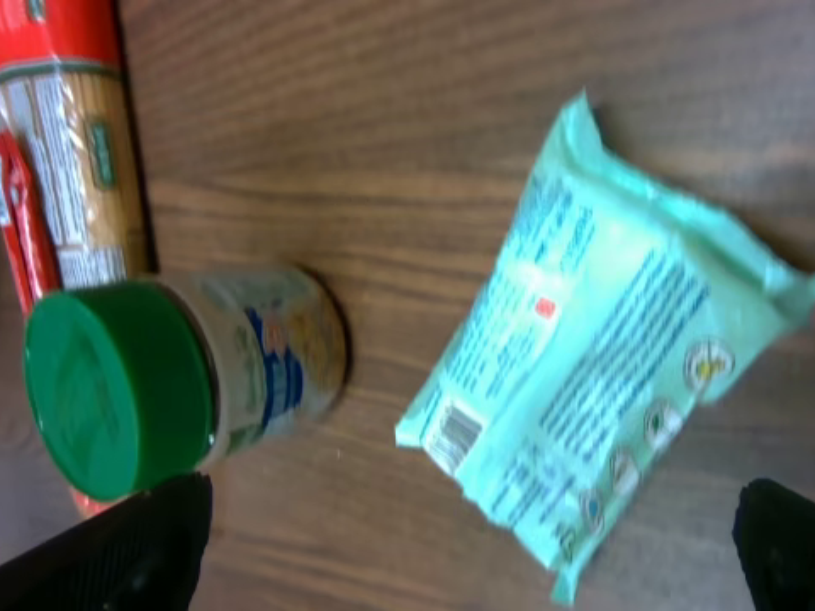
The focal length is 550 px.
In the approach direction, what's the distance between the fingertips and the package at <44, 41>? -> approximately 19 centimeters
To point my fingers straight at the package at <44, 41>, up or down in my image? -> up
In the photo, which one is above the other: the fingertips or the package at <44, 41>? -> the package at <44, 41>
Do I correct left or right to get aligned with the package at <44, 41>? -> left
